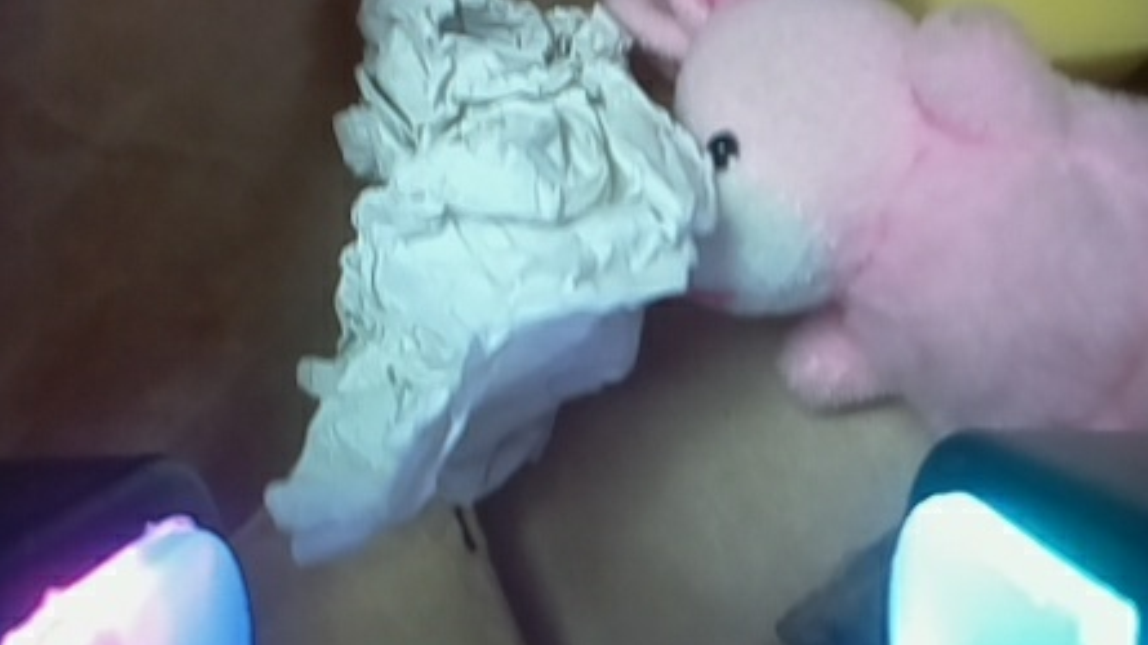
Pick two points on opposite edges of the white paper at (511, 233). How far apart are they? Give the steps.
True span ≈ 6.9 cm
Edge pixels: (465, 505), (550, 9)
Span in pixels = sqrt((550 - 465)^2 + (505 - 9)^2) = 503 px
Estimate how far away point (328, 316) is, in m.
0.14
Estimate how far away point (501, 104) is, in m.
0.10
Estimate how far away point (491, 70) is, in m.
0.10
